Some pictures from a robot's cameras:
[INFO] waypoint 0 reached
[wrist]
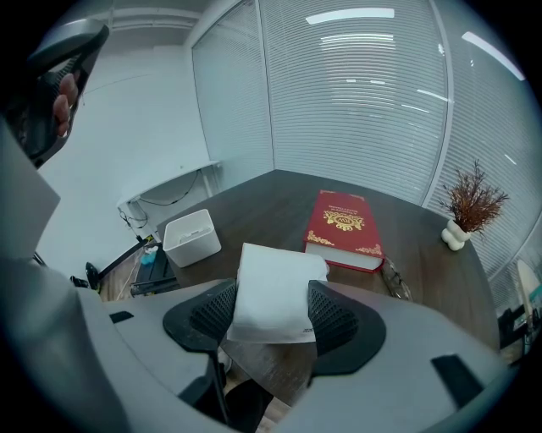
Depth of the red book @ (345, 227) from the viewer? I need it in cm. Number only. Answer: 27.0
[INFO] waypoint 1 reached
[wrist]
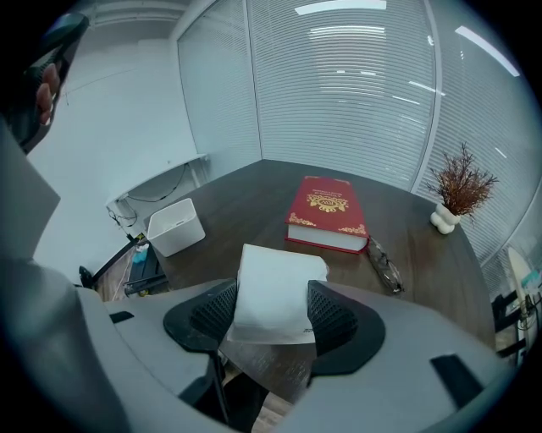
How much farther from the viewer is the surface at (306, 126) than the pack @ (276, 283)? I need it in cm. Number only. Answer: 56.1
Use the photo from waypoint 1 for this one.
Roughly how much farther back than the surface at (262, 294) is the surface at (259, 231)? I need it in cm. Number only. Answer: 21.9
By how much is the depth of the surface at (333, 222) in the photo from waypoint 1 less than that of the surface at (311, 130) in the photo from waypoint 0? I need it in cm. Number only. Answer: 43.8
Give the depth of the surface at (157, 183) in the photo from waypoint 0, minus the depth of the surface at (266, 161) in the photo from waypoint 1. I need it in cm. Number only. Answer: 18.2
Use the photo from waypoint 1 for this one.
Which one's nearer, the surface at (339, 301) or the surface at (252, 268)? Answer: surface at (339, 301)
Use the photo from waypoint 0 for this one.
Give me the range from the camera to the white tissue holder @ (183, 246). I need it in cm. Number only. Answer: 23.9
